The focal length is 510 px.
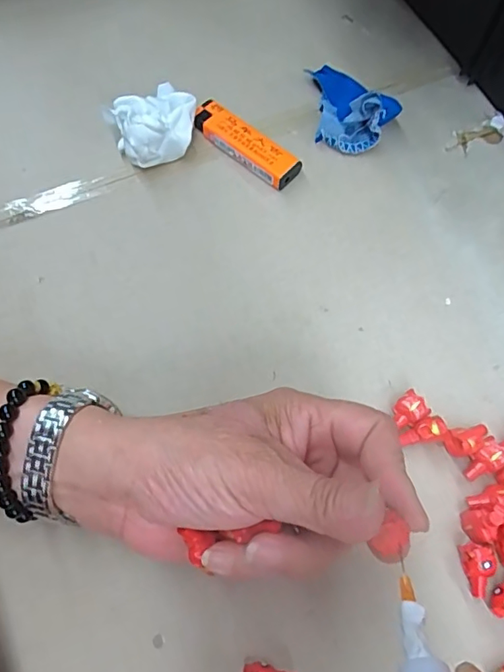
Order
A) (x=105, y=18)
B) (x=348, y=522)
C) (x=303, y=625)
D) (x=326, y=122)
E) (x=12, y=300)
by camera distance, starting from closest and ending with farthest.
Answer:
(x=348, y=522) → (x=303, y=625) → (x=12, y=300) → (x=326, y=122) → (x=105, y=18)

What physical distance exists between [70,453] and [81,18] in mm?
361

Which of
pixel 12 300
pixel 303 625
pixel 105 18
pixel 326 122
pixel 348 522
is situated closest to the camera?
pixel 348 522

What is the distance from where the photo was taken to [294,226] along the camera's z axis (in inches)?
12.98

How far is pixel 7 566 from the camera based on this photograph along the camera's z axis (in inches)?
10.30

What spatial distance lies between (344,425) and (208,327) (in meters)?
0.12

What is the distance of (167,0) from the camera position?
1.355ft

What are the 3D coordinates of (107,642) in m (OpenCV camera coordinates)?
(-0.071, 0.151, 0.252)

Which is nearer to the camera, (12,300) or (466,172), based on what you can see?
(12,300)

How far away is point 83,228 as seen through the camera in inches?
12.68

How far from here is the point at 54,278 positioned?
0.31 m

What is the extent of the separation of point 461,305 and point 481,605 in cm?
17.0

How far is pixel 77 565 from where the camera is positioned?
0.26 metres

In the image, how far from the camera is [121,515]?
0.21 meters

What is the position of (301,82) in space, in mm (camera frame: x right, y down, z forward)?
(36, -184, 372)

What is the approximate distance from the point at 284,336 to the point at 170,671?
0.18m

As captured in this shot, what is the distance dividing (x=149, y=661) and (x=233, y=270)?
21.3cm

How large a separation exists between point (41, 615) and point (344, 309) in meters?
0.23

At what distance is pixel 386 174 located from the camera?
1.135 ft

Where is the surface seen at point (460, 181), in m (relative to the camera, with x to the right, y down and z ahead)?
(0.144, -0.107, 0.354)

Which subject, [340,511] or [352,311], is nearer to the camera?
[340,511]

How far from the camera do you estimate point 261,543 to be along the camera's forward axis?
0.669 ft
